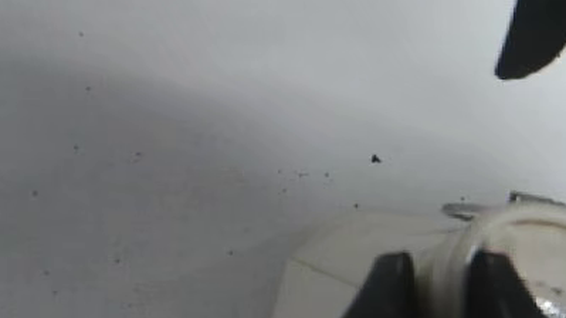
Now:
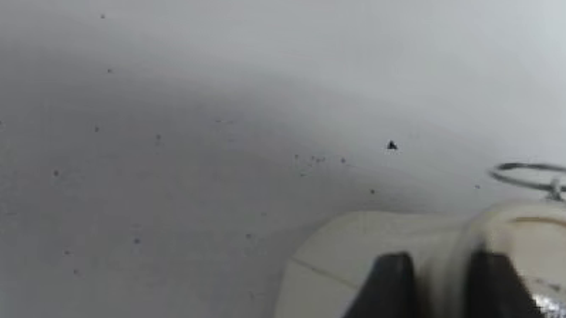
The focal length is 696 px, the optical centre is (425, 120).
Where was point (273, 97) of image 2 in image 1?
[254, 112]
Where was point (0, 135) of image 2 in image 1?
out of view
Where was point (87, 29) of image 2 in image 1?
[65, 46]
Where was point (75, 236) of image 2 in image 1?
[55, 256]
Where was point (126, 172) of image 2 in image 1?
[107, 190]
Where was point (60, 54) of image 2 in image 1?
[38, 72]
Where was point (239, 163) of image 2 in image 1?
[220, 180]
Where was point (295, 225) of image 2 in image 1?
[278, 240]
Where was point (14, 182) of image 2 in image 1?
out of view
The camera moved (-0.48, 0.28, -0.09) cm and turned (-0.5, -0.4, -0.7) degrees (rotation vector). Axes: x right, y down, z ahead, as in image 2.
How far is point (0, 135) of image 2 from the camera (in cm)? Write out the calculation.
In image 1: out of view, so can't triangulate
Estimated depth ≈ 23.6 cm
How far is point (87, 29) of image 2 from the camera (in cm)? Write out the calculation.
In image 1: (65, 46)
Lens distortion: small
With the camera's turn undone = (65, 46) rotated by (0.5, 0.4, 0.7) degrees = (72, 36)
Disparity in x = 72 − 87 = -15 px
Pixels from centre = 72 − 425 = -353 px
Depth = (focal length × move right − pixels from centre × move ahead) ÷ disparity = (696 × (-0.48) − (-353) × (-0.09)) ÷ (-15) = (-334.08 − 31.77) ÷ (-15) = -365.85 ÷ (-15) = 24.4 cm
